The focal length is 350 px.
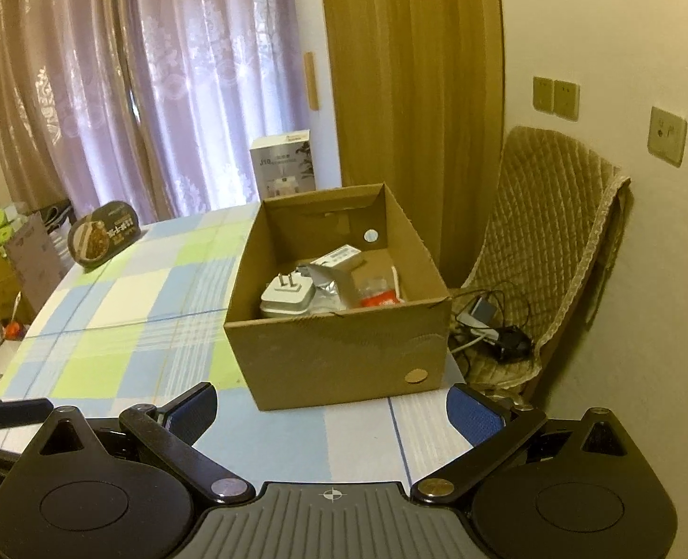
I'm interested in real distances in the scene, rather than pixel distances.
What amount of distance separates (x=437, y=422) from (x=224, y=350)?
300mm

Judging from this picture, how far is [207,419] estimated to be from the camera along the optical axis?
108mm

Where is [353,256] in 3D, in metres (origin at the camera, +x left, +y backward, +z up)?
(-0.017, -0.595, 0.038)

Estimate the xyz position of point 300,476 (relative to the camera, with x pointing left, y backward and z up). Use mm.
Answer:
(42, -308, -194)

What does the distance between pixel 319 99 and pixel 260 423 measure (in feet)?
3.425

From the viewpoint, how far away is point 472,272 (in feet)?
3.632

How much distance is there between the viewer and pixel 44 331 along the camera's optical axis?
0.521 m

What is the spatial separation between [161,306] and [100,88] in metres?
1.372

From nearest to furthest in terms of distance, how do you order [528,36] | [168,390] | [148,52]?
1. [168,390]
2. [528,36]
3. [148,52]

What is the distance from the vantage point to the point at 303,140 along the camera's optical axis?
71.0 centimetres

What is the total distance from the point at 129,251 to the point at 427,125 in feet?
2.753

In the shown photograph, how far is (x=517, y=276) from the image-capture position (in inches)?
34.55

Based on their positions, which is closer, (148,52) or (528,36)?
(528,36)

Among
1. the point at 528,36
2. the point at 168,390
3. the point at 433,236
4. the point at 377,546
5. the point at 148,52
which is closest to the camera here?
the point at 377,546

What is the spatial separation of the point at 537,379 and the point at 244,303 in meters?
0.829

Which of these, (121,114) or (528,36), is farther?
(121,114)

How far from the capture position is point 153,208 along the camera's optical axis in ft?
4.928

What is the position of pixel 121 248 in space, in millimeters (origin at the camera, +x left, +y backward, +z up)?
(552, -754, 85)

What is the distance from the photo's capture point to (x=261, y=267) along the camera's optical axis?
49.3 centimetres

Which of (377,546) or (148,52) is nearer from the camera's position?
(377,546)

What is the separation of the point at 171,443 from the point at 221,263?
2.092ft

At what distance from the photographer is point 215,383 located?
41.8 centimetres

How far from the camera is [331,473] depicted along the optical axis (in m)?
0.311
